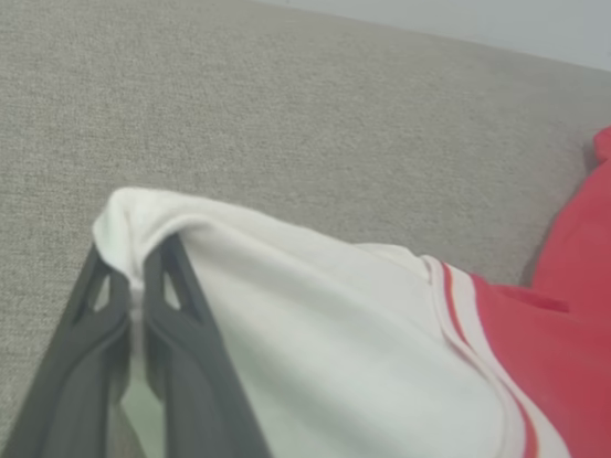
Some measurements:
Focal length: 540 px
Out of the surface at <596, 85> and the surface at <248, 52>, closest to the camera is the surface at <248, 52>.
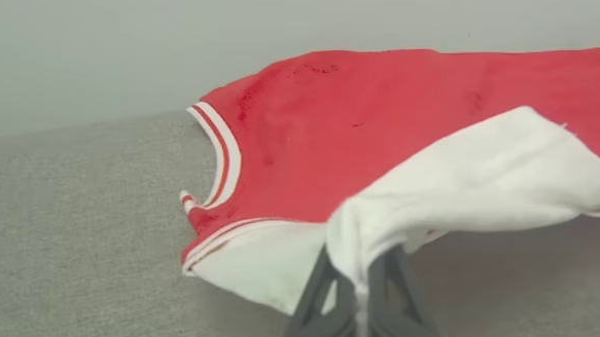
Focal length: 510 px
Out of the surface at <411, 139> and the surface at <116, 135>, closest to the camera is the surface at <411, 139>.
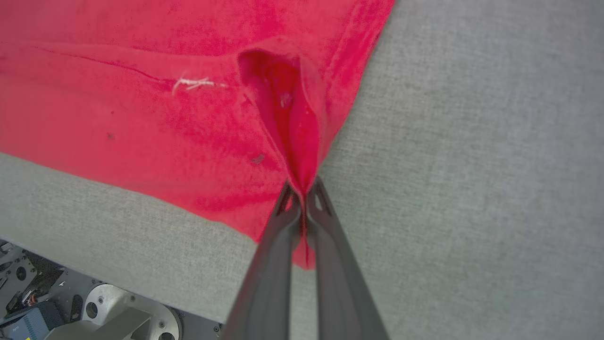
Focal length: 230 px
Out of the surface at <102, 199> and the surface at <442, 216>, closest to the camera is the surface at <442, 216>.
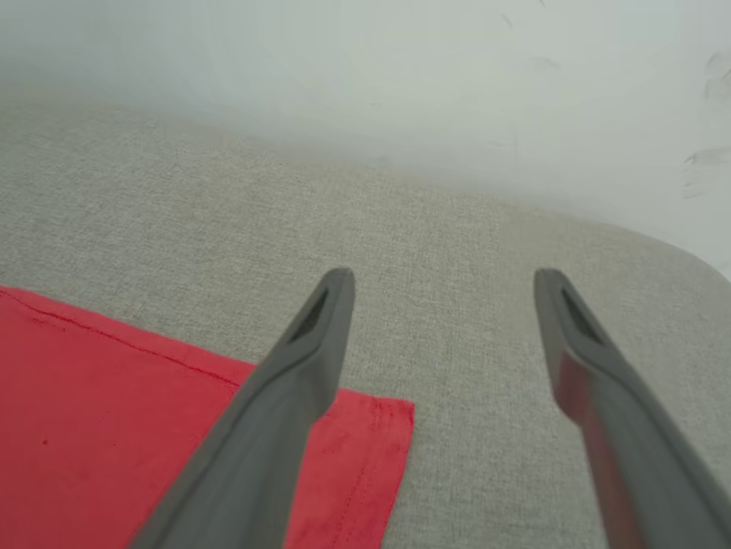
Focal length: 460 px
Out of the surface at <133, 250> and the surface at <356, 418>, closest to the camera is the surface at <356, 418>.
